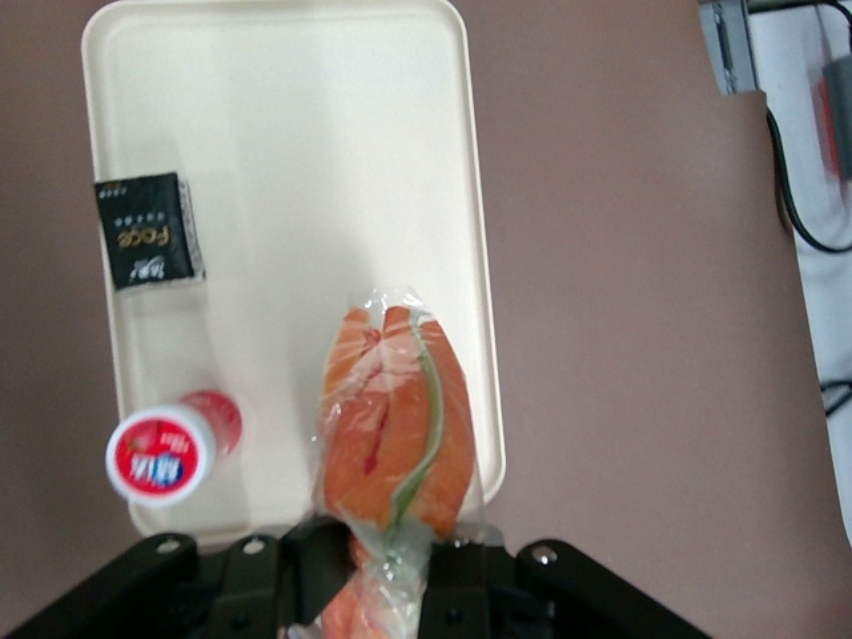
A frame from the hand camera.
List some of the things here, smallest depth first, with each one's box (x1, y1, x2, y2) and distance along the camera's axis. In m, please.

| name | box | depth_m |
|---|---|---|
| red bottle with white cap | [105, 390, 242, 507] | 0.285 |
| black packet | [95, 173, 204, 290] | 0.333 |
| white plastic tray | [83, 0, 505, 543] | 0.372 |

